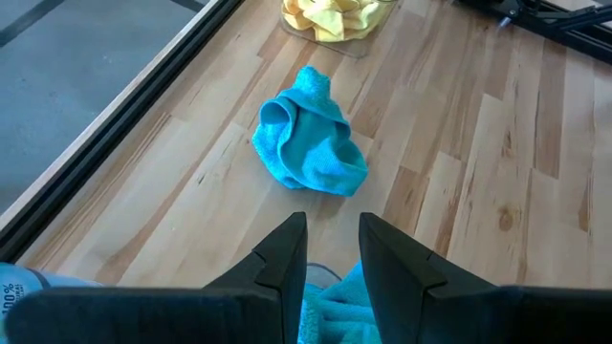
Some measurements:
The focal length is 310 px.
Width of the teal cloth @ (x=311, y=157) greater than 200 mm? No.
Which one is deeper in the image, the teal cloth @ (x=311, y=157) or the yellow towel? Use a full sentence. Of the yellow towel and the teal cloth @ (x=311, y=157), the camera is farther from the yellow towel.
